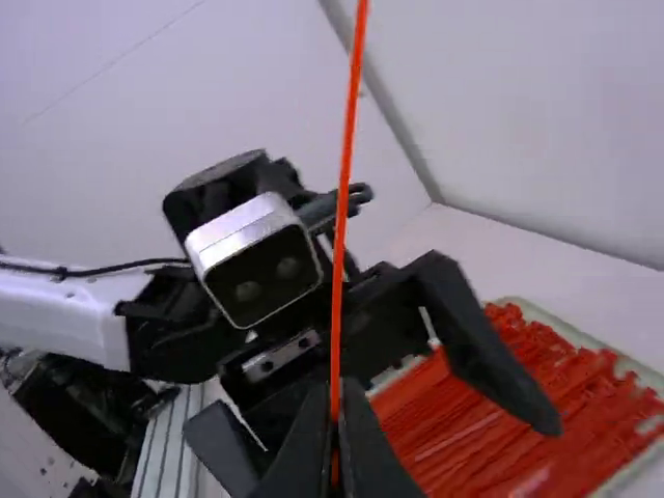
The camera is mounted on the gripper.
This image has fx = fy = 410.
Find the depth of the spot at pixel 509,151. 24.9 inches.
what is distance between the spot at pixel 618,405 and the spot at pixel 289,247 15.1 inches.
Which is the more faraway one, the spot at pixel 289,247 or the spot at pixel 618,405? The spot at pixel 618,405.
Report the depth value at the spot at pixel 529,244. 25.7 inches.
In the actual world, the spot at pixel 509,151 is how far from the spot at pixel 304,68? 17.3 inches.
Can you tell if the spot at pixel 304,68 is more than 10 inches away from the camera? Yes.
